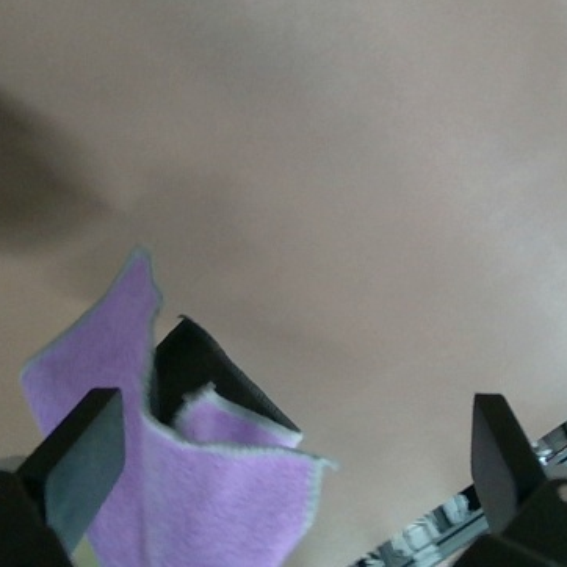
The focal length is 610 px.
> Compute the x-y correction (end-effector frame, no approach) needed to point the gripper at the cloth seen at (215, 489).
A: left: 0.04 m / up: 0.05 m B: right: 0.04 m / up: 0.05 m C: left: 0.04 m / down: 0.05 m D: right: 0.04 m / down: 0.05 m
C
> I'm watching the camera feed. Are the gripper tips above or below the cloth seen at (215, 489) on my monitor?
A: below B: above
B
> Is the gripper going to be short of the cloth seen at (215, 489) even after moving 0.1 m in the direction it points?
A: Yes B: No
B
